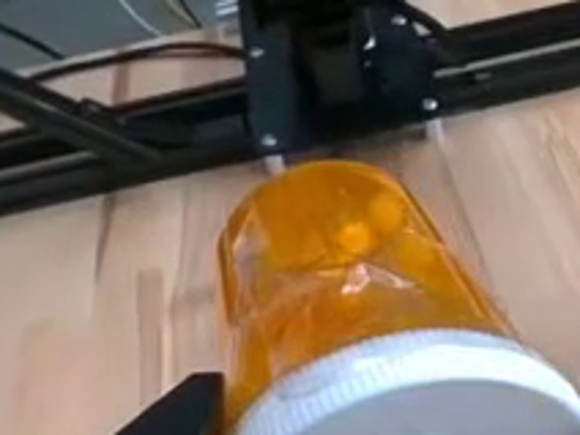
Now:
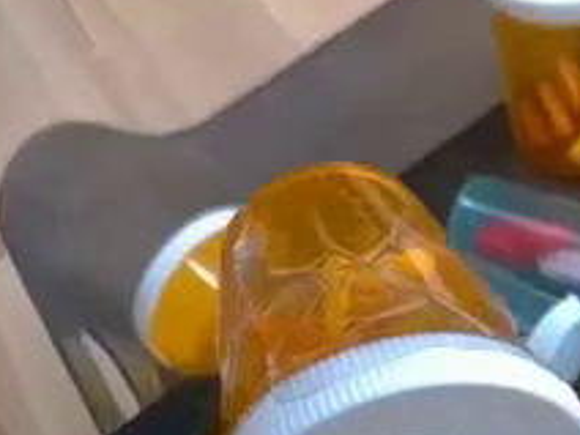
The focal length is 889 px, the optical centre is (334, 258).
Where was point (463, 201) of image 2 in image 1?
out of view
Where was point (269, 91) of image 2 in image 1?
out of view
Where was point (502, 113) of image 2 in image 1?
out of view
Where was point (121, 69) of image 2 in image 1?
out of view
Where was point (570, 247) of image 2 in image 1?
out of view
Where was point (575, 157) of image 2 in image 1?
out of view
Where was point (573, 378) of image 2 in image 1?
out of view
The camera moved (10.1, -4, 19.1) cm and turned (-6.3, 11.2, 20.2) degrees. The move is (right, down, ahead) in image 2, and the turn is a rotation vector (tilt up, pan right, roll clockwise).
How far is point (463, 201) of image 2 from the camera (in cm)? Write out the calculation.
Match in image 1: out of view, so can't triangulate
Estimated depth ≈ 23.5 cm
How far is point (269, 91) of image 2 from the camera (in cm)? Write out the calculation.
Match in image 1: out of view, so can't triangulate
Estimated depth ≈ 22.7 cm
